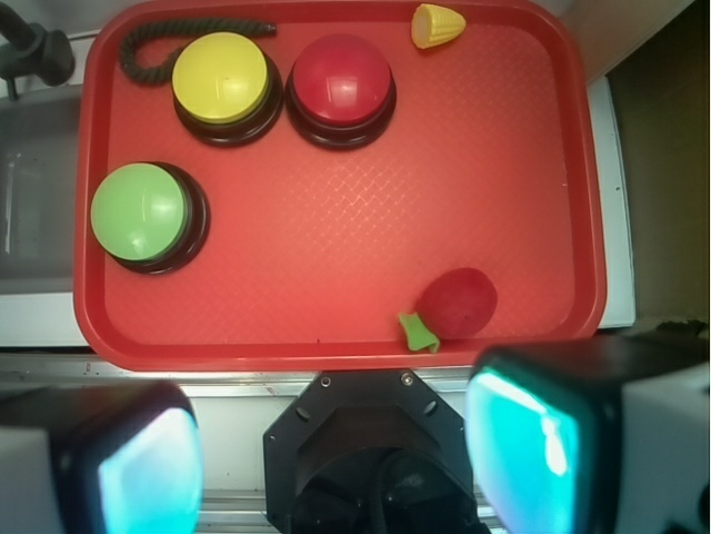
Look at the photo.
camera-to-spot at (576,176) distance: 28 centimetres
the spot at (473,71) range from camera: 29 centimetres
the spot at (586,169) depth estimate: 28 centimetres
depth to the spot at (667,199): 27 centimetres
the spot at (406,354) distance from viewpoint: 27 centimetres
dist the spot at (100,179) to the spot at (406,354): 27 centimetres
